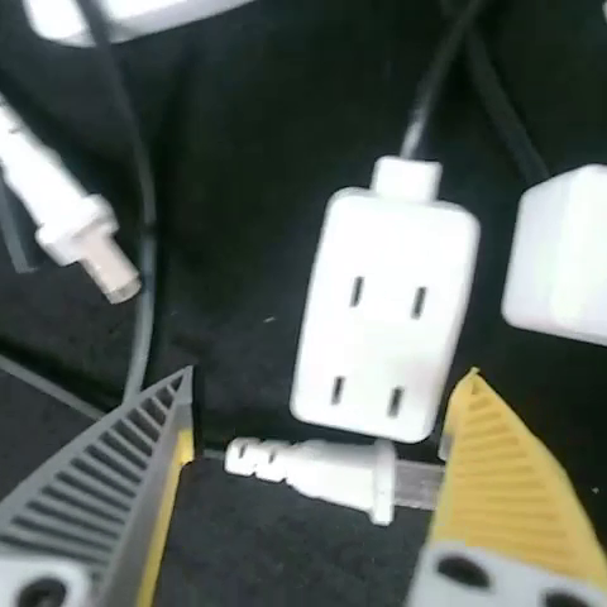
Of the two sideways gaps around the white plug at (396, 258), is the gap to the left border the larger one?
Yes

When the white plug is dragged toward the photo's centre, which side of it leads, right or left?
Left

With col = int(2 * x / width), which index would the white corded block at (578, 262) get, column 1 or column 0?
Column 1

